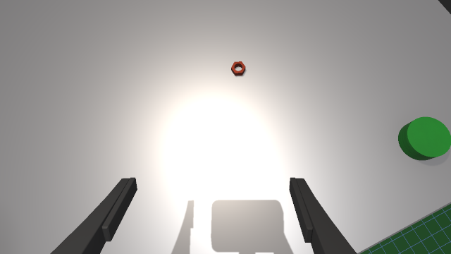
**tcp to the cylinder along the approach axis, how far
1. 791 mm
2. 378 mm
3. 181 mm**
3.

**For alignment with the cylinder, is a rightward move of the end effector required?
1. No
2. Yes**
2.

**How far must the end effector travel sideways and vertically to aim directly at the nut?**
17 mm right; 3 mm up

